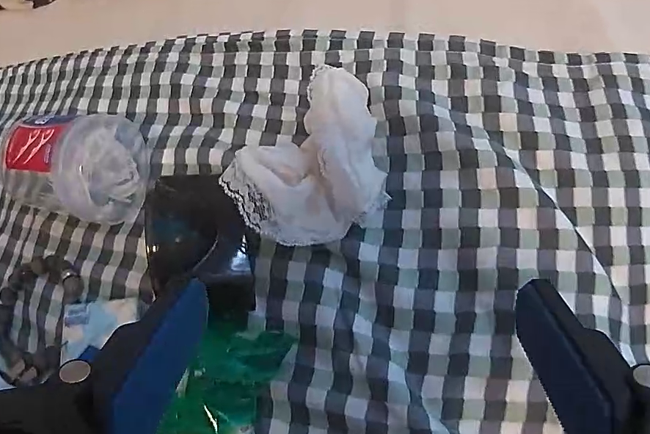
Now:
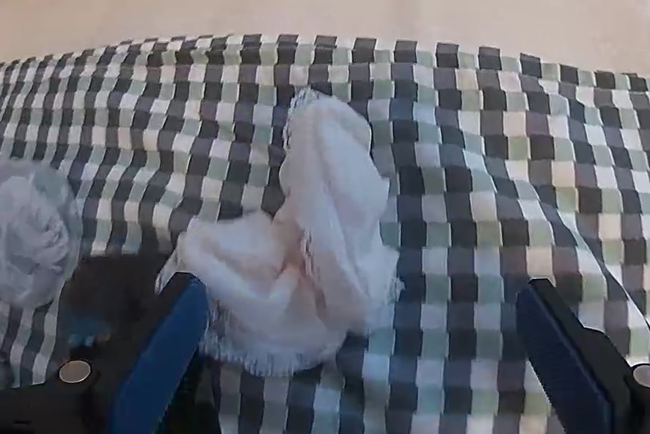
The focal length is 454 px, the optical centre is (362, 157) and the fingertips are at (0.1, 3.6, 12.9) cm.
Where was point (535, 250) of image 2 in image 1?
[483, 171]
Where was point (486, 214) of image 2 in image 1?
[448, 146]
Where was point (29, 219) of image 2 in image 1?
[109, 162]
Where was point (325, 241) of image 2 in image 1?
[334, 153]
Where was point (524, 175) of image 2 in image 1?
[479, 123]
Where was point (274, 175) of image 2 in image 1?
[300, 125]
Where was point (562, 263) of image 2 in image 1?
[504, 179]
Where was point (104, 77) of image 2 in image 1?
[166, 62]
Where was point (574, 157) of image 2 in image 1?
[517, 110]
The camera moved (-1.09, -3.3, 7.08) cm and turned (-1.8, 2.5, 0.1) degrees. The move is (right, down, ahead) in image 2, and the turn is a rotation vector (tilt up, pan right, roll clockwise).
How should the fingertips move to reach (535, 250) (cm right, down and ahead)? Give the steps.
Same point in image 1: (483, 171)
Lens distortion: significant, but it mostly cancels in the depth
Corrected for the turn = (483, 171) rotated by (1.8, -2.5, -0.1) degrees = (462, 156)
Shift in y = 156 - 250 = -94 px
Pixels from centre = 156 - 157 = -1 px
Depth = (focal length * move down - pixels from centre * move ahead) / shift = (454 * (-3.3) - (-1) * 7.08) / (-94) = (-1498.2 - (-7.08)) / (-94) = -1491.12 / (-94) = 15.9 cm
Right of the camera: about 6.5 cm
Down from the camera: about 3.5 cm
From the fingertips = (right, down, depth) - fingertips = (6.5, 3.5, 15.9) - (0.1, 3.6, 12.9) = (6.4, -0.1, 3.0) cm
Between the fingers? no
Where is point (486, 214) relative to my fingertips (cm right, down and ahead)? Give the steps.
Same point in image 1: (448, 146)
Lens distortion: small
Corrected for the turn = (448, 146) rotated by (1.8, -2.5, -0.1) degrees = (428, 132)
Shift in y = 132 - 214 = -82 px
Pixels from centre = 132 - 157 = -25 px
Depth = (focal length * move down - pixels from centre * move ahead) / shift = (454 * (-3.3) - (-25) * 7.08) / (-82) = (-1498.2 - (-177)) / (-82) = -1321.2 / (-82) = 16.1 cm
Right of the camera = (x - centre x) * depth / focal length = (486 - 362) * 16.1 / 454 = 4.4 cm
Down from the camera = (y - centre y) * depth / focal length = (214 - 157) * 16.1 / 454 = 2.0 cm
From the fingertips = (right, down, depth) - fingertips = (4.4, 2.0, 16.1) - (0.1, 3.6, 12.9) = (4.3, -1.6, 3.2) cm
Between the fingers? no
